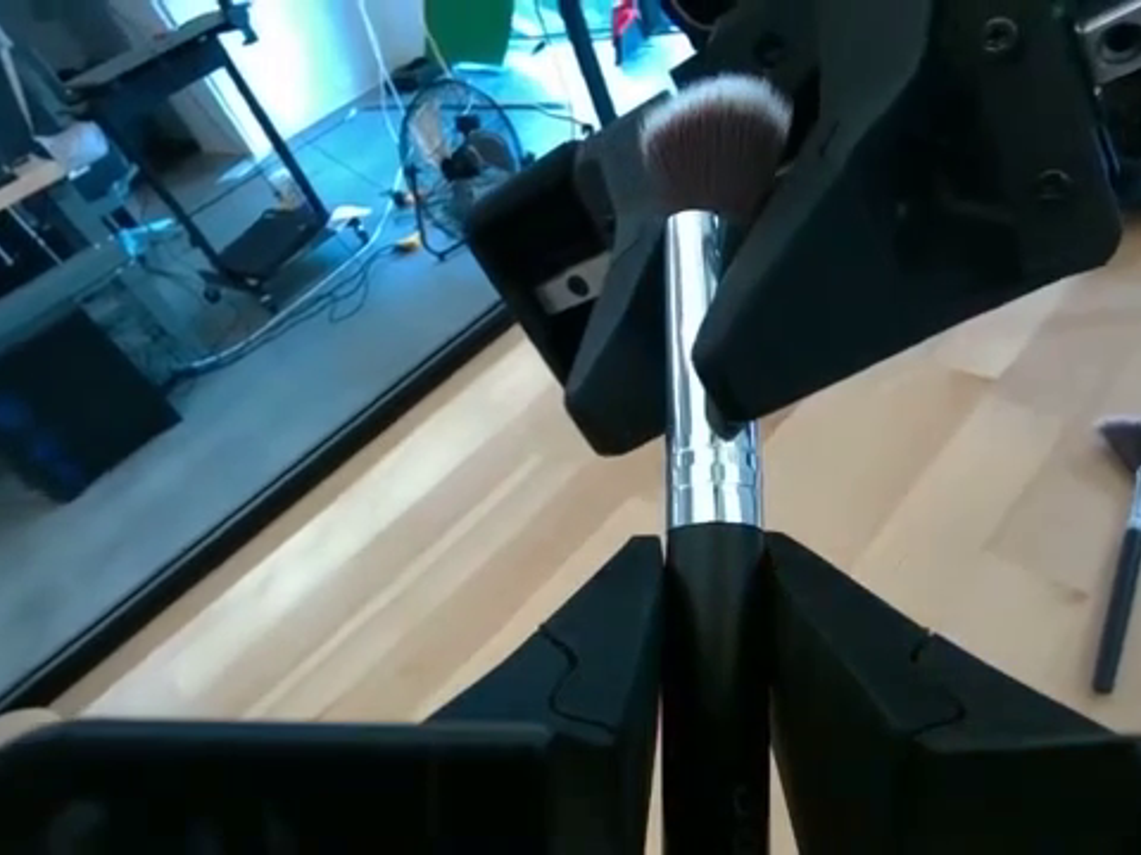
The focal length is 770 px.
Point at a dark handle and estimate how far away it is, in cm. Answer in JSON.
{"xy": [1130, 561], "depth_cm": 33.6}
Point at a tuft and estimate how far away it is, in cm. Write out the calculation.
Location: (716, 129)
Opposite edges: (643, 132), (781, 155)
Apparent size = √((781 − 643)² + (155 − 132)²) = 140 px
True size ≈ 2.1 cm
Distance = focal length × true size / apparent size = 770 × 2.1 / 140 = 11.6 cm
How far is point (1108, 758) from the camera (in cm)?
3.8
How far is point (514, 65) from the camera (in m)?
4.270
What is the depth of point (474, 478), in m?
0.533
